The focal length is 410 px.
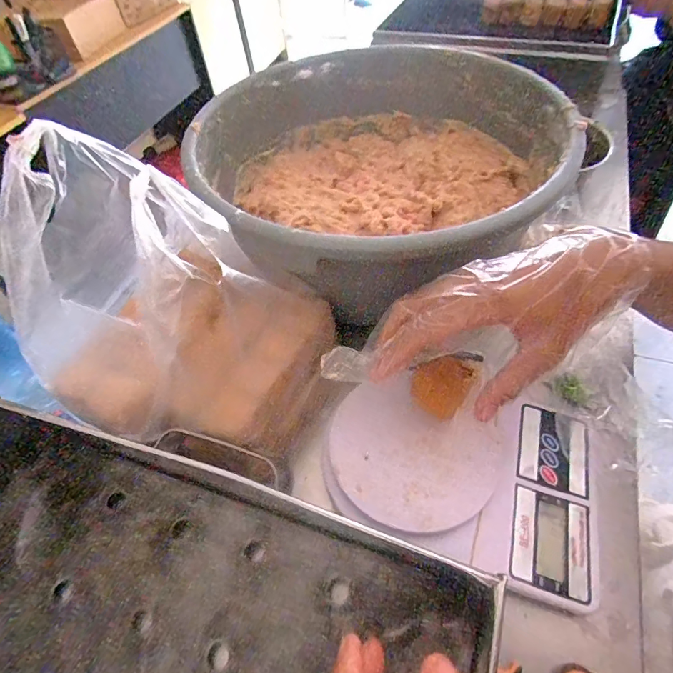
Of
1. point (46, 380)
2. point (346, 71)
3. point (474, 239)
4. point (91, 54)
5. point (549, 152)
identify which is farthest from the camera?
point (91, 54)

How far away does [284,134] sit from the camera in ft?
1.79

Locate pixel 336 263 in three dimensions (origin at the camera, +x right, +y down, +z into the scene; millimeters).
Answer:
(0, -55, 310)

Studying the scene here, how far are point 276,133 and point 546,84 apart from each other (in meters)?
0.32

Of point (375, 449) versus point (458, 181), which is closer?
point (375, 449)

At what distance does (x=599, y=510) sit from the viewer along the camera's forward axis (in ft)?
1.02

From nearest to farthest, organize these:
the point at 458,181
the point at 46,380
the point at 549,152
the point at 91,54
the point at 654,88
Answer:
1. the point at 46,380
2. the point at 549,152
3. the point at 458,181
4. the point at 654,88
5. the point at 91,54

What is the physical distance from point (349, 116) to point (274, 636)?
1.914ft

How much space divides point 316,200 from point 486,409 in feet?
1.03

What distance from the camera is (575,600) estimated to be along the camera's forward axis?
0.28 m

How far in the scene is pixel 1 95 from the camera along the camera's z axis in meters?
1.04

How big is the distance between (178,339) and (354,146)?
0.44 meters

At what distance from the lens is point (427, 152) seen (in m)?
0.53

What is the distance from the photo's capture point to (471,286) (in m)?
0.26

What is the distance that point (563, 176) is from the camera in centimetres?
32.3

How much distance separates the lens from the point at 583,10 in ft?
2.90

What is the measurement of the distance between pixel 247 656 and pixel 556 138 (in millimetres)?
505

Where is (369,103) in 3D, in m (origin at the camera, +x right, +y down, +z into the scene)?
(0.044, -0.315, 0.558)

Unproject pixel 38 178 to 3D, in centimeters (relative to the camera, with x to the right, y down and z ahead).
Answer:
(-20.6, -10.9, 28.8)

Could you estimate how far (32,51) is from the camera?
1023 mm

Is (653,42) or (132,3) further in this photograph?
(132,3)

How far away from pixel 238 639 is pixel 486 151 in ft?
1.80

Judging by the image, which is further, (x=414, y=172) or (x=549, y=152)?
(x=414, y=172)
